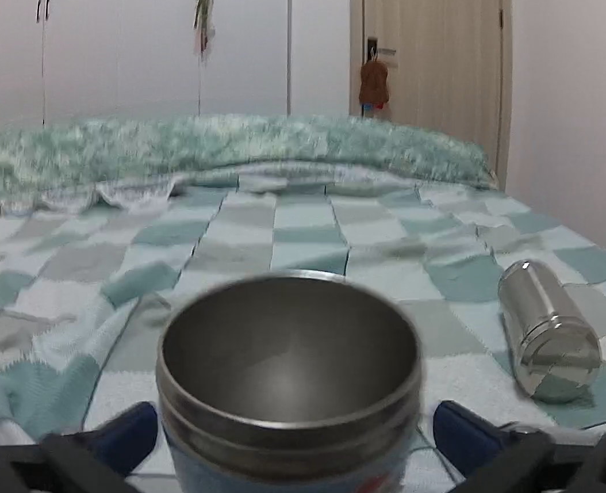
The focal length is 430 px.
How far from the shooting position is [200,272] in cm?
47.2

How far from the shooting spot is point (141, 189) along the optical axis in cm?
87.0

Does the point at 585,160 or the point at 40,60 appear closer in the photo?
the point at 585,160

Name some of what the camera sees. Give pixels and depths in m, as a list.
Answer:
- checkered bedspread (12,295): 0.404 m
- blue cartoon-print steel cup (288,375): 0.146 m

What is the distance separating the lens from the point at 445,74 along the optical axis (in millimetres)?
2078

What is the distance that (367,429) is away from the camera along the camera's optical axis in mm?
92

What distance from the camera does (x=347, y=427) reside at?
0.09 meters

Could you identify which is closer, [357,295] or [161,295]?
[357,295]

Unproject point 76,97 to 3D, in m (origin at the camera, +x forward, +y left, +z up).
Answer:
(1.913, 1.152, 0.801)

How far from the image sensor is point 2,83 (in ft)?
5.98

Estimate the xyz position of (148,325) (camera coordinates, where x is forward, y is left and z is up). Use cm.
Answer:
(34.8, 13.3, -6.6)

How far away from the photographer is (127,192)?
0.86m

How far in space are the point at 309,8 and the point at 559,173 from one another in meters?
1.47

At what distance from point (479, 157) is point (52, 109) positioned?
2025mm

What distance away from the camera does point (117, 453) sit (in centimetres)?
10.2

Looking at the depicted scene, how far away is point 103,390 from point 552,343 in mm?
304

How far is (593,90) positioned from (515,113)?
0.64 metres

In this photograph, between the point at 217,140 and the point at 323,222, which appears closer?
the point at 323,222
